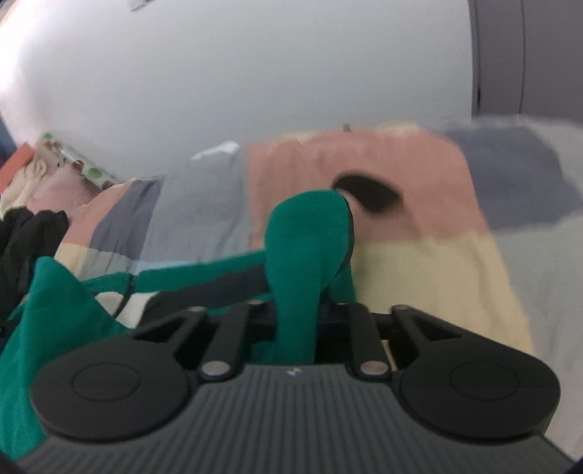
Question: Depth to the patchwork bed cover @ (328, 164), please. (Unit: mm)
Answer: 245 millimetres

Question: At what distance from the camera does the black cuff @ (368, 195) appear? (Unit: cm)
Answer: 21.4 centimetres

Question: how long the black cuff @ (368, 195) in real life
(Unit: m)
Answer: 0.052 metres

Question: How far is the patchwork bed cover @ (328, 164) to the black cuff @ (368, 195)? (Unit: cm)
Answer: 5.4 centimetres

